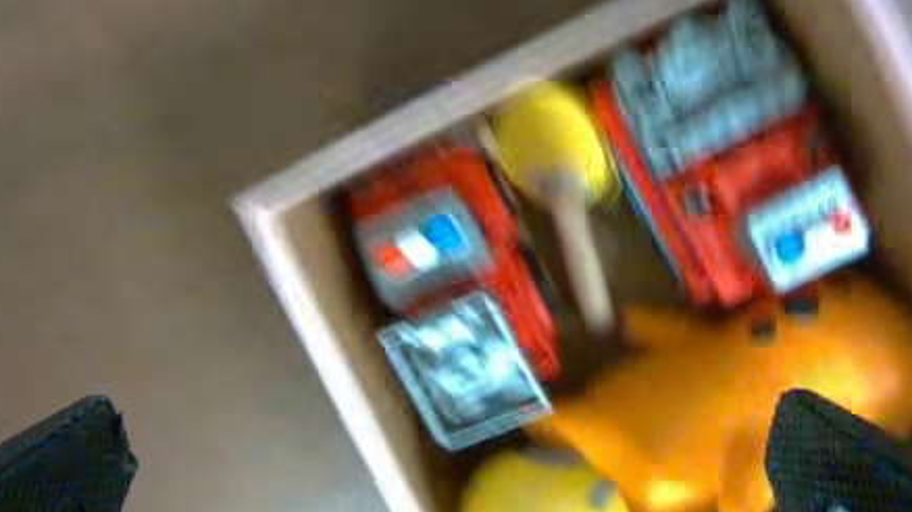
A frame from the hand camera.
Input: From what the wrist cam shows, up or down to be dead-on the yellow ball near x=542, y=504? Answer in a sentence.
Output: In my own camera frame, to point at the yellow ball near x=542, y=504 I have to go down.
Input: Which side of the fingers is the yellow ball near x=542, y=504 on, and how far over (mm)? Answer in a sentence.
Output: Measured sideways from the fingers, the position of the yellow ball near x=542, y=504 is 29 millimeters right.
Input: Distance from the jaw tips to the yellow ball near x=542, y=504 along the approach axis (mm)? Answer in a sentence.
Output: Ignoring sideways offset, the yellow ball near x=542, y=504 is ahead of the fingertips along the gripper's axis by 79 millimeters.
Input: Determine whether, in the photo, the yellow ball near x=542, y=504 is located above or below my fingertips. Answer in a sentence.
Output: In the photo, the yellow ball near x=542, y=504 is below the fingertips.
